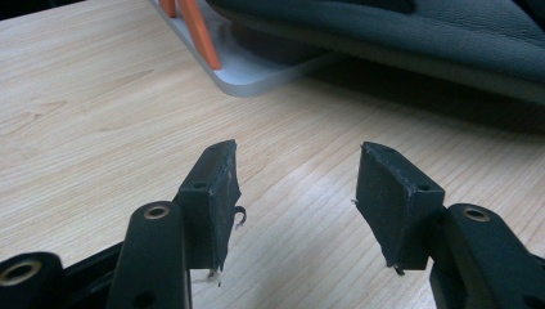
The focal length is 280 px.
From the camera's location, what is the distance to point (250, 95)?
0.709 ft

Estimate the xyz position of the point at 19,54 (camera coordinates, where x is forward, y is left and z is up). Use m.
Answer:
(0.266, 0.241, 0.095)

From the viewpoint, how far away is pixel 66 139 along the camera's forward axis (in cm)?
19.3

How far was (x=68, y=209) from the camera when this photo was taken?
0.519 ft

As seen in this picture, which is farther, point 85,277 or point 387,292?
point 387,292

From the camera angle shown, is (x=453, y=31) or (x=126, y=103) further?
(x=126, y=103)

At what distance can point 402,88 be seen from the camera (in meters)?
0.221

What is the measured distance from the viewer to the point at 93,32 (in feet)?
0.956

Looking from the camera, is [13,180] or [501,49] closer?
[501,49]

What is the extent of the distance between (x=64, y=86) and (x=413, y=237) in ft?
0.901

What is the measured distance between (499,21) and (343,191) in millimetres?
119

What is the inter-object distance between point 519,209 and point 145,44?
31.9cm

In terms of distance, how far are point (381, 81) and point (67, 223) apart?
236 millimetres

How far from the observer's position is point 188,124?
200 millimetres

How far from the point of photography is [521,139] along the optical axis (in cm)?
18.4

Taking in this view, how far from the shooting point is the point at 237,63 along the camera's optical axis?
230 millimetres

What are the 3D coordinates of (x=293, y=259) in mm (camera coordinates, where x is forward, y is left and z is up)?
(137, -11, -52)

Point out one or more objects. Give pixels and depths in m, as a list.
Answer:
- pale base plate (257, 71): 0.223 m
